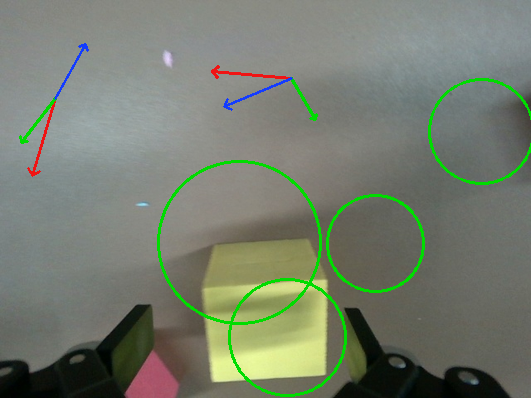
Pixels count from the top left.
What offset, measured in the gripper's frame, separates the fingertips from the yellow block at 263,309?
0.008 m to the right, 0.006 m up, 0.003 m forward

